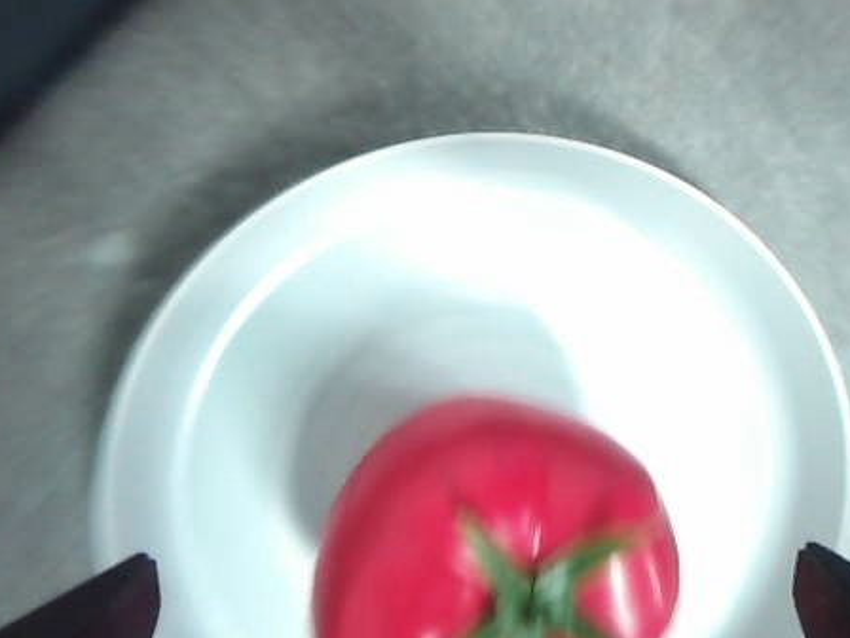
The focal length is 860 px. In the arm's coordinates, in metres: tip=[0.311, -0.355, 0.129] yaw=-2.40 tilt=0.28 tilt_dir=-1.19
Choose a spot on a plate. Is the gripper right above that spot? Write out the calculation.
Plate: pixel (714, 318)
Where the gripper would land: (466, 506)
Offset right in the picture ≈ 0.066 m
Offset up in the picture ≈ 0.033 m
Picture right, in the arm's axes = (cos(yaw), sin(yaw)) = (cos(-2.40), sin(-2.40)) = (-0.737, -0.675)
Picture up, in the arm's axes = (-sin(yaw), cos(yaw)) = (0.675, -0.737)
Move = offset right · picture right + offset up · picture up = 0.066 · (-0.737, -0.675) + 0.033 · (0.675, -0.737) = (-0.026, -0.069) m
Target = tip + move = (0.311, -0.355) + (-0.026, -0.069) = (0.285, -0.424) m
Distance to move = √((-0.026)² + (-0.069)²) = 0.074 m
Lined up (within 0.02 m)? 0.074 ≥ 0.02, so no
